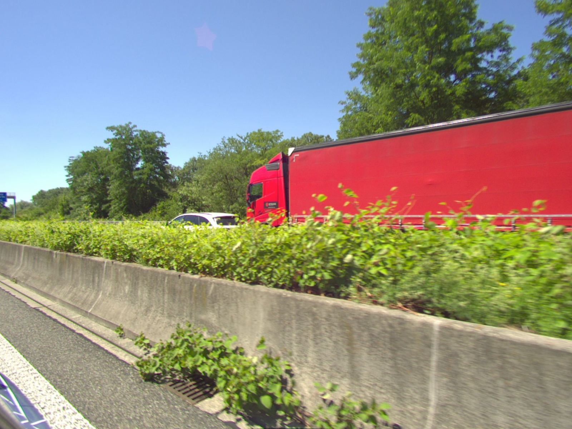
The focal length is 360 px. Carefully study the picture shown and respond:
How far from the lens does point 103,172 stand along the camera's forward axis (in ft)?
216

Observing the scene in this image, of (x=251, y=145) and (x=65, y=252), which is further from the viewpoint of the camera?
(x=251, y=145)

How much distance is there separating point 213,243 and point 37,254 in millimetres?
4901

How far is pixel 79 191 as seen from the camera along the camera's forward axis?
2764 inches

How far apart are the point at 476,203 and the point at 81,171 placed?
7271 centimetres

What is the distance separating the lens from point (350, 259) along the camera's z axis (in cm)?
274

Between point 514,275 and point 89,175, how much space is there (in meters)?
75.6

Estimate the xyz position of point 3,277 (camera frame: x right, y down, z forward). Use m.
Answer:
(-7.21, 1.56, 9.24)

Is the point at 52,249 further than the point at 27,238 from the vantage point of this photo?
No

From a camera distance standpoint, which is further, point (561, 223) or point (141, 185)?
point (141, 185)

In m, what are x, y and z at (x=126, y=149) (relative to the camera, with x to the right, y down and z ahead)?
(-24.67, -9.83, 55.73)

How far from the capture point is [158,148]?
5690cm

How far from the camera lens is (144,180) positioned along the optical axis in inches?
2228

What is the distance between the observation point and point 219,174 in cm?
4546

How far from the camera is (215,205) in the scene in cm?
4318

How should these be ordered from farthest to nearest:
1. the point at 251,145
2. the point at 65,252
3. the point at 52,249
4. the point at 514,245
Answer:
the point at 251,145
the point at 52,249
the point at 65,252
the point at 514,245

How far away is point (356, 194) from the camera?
10.7ft

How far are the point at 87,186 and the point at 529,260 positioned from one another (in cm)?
7396

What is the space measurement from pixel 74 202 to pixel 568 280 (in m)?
81.0

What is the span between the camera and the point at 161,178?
203 feet

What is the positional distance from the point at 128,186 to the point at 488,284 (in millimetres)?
58722

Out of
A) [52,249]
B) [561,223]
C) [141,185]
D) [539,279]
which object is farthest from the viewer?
[141,185]

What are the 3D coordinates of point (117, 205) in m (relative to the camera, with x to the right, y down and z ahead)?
(-28.28, -1.55, 60.61)
